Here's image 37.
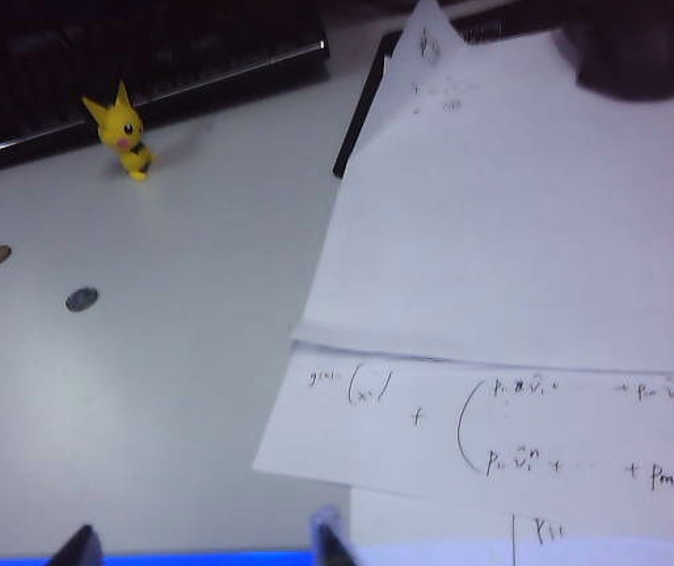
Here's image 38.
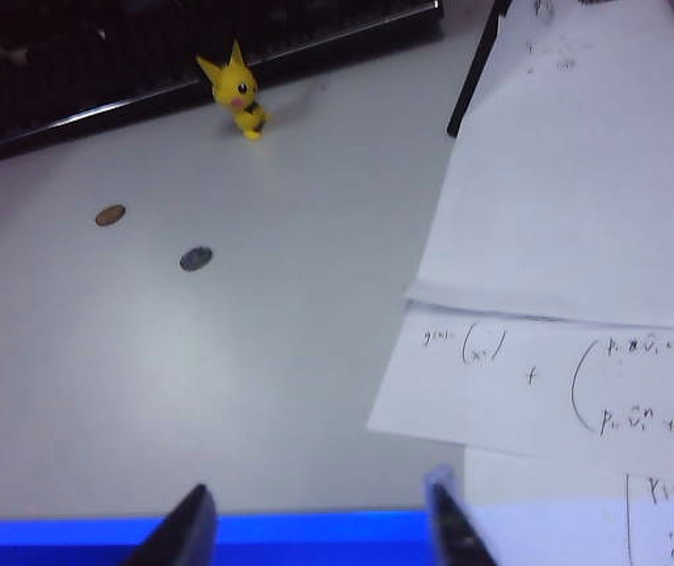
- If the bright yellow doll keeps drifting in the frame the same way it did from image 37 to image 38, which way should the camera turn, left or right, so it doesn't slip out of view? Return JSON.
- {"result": "right"}
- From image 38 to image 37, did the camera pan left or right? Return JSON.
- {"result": "right"}
